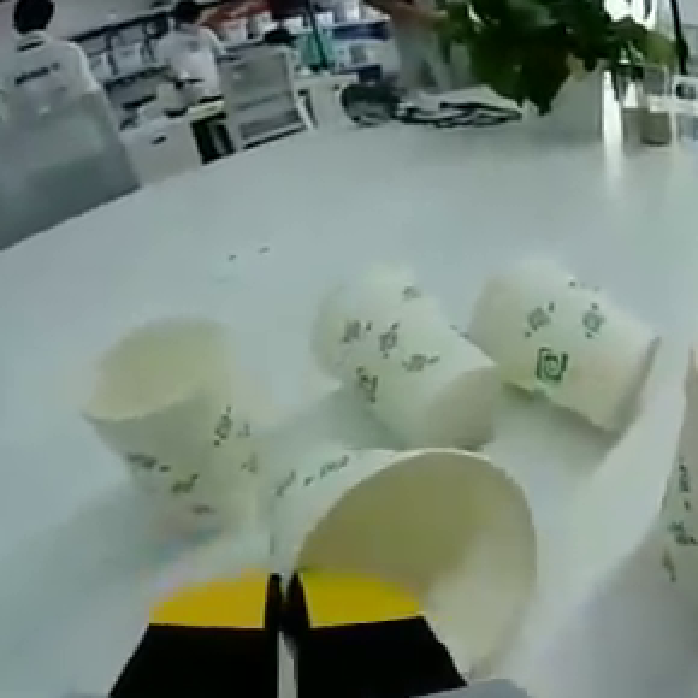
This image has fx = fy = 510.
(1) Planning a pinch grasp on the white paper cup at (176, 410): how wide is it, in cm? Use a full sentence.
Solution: To grasp the white paper cup at (176, 410), the gripper must open about 5.7 centimetres.
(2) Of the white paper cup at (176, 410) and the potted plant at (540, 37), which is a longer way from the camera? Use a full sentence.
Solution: Between the white paper cup at (176, 410) and the potted plant at (540, 37), the object deeper in the scene is the potted plant.
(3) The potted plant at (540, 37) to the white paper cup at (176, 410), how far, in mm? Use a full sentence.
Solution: distance from the potted plant at (540, 37) to the white paper cup at (176, 410) is roughly 730 millimetres
